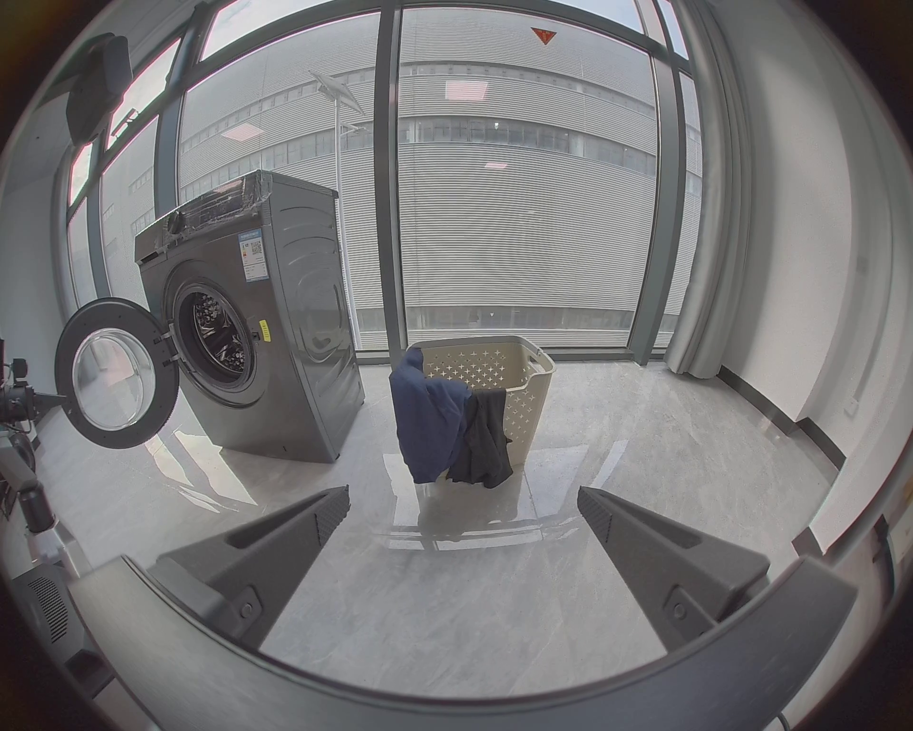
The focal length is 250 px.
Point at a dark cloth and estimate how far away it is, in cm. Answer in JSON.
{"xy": [429, 407], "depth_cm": 51.0}
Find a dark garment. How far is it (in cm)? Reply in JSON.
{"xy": [483, 460], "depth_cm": 57.7}
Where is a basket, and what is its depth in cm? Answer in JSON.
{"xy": [499, 361], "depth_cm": 81.6}
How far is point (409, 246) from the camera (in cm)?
114.1
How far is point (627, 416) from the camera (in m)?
0.944
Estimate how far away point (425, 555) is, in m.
0.504
